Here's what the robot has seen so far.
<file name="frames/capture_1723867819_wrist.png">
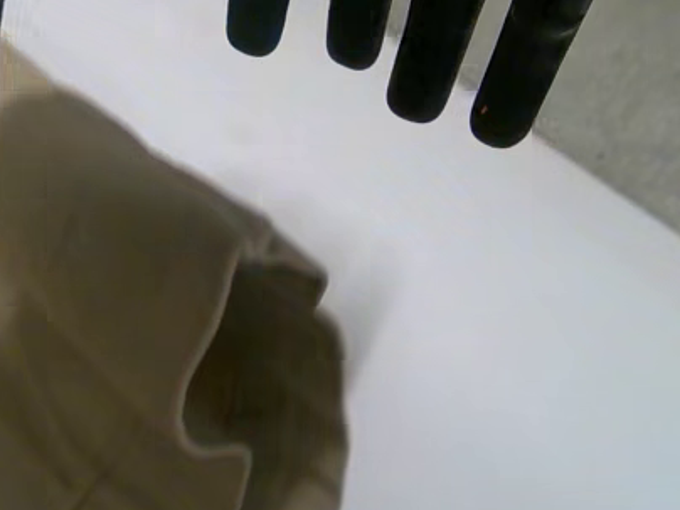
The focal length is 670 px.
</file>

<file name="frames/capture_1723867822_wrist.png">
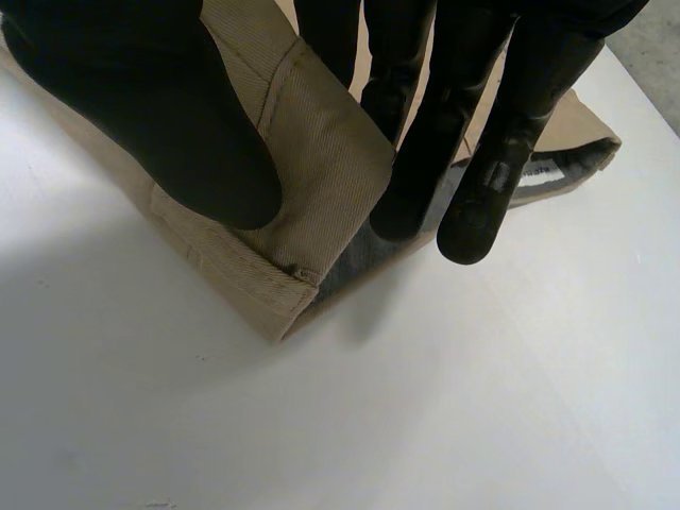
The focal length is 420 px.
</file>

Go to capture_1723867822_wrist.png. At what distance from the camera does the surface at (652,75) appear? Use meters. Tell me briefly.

Its depth is about 0.554 m.

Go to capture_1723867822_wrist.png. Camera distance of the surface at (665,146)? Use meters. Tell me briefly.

Maybe 0.518 m.

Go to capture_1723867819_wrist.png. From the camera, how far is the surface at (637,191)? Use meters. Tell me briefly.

That's 0.614 m.

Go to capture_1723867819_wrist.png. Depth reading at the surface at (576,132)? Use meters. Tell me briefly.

The depth is 0.610 m.

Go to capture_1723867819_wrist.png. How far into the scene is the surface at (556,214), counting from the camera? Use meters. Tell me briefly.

The camera is 0.519 m from the surface at (556,214).

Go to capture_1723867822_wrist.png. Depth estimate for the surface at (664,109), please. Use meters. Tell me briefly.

0.557 m.

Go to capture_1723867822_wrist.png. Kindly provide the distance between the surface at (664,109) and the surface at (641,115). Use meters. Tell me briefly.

Straight line: 0.067 m.

